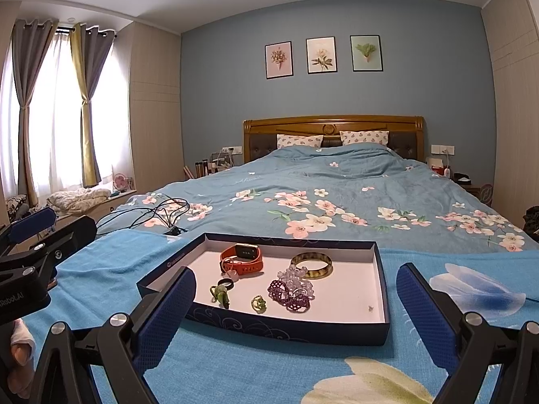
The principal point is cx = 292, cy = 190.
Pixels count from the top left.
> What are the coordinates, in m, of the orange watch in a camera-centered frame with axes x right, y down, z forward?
[-0.072, 0.084, 0.385]
